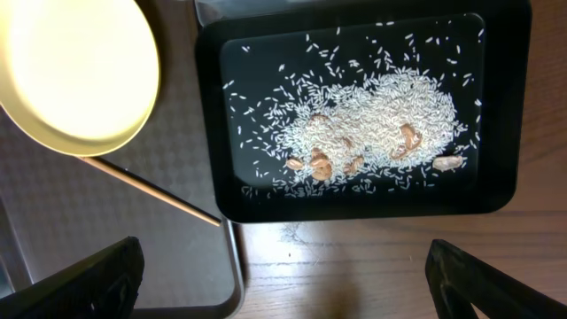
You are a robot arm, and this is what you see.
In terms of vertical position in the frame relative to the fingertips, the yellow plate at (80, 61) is further up.
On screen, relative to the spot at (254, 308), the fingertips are higher.
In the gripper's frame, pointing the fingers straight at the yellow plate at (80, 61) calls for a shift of 21.2 cm left and 3.9 cm up.
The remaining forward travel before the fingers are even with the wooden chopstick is 21.9 cm.
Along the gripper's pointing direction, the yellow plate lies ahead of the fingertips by 24.0 cm.
